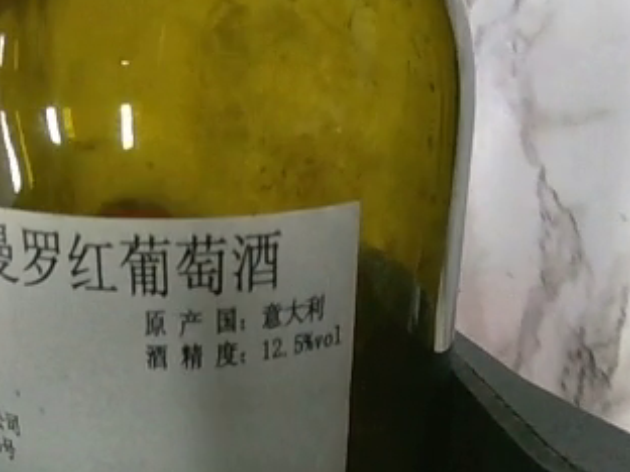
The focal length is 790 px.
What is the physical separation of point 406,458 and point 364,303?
0.085 feet

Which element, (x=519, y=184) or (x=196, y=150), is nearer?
(x=196, y=150)

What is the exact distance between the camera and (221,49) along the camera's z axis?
72 millimetres

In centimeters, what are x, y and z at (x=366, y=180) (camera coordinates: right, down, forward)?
(0.5, -0.6, 7.9)

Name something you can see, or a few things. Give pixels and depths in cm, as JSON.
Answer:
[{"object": "wine bottle", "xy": [170, 144], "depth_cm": 7.2}]

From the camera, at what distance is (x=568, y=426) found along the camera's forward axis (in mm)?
94

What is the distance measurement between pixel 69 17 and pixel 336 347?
0.042 meters

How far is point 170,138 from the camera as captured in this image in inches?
2.82

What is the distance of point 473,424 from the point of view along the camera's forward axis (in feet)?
0.347

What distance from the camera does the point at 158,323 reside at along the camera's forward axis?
7.5cm

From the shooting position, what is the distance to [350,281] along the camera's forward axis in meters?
0.081

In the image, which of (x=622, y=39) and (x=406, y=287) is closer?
(x=406, y=287)

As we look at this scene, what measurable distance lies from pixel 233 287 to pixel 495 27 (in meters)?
0.198

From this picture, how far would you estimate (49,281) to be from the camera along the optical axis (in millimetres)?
75

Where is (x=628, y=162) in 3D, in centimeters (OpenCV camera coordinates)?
(8.9, -2.1, 23.4)

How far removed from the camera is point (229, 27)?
7.2cm
